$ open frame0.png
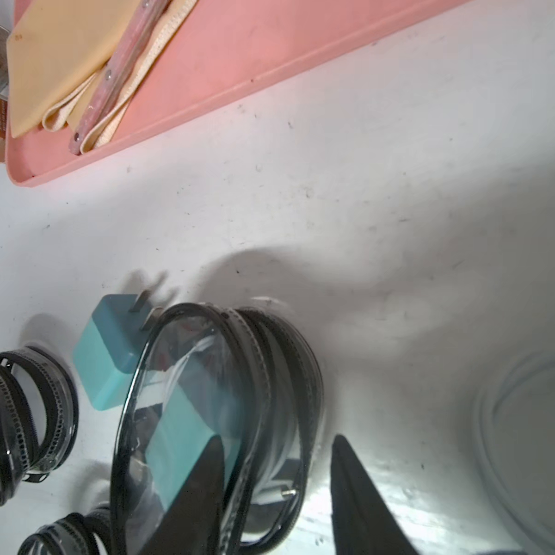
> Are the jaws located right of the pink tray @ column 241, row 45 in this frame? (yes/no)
yes
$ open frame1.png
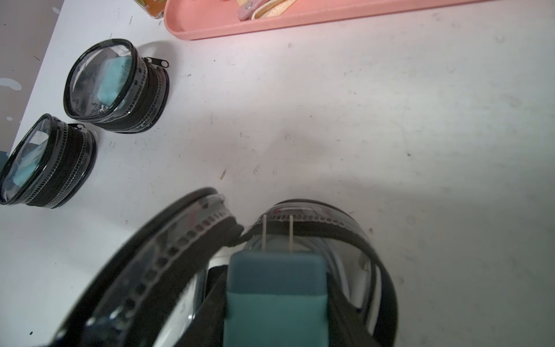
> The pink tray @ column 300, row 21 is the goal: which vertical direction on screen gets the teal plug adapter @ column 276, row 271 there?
up
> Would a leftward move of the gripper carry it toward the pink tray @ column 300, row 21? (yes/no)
no
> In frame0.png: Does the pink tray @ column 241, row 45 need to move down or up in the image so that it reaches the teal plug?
down
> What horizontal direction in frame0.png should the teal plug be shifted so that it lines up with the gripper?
right
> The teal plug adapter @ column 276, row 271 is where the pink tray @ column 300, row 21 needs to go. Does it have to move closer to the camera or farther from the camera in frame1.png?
closer
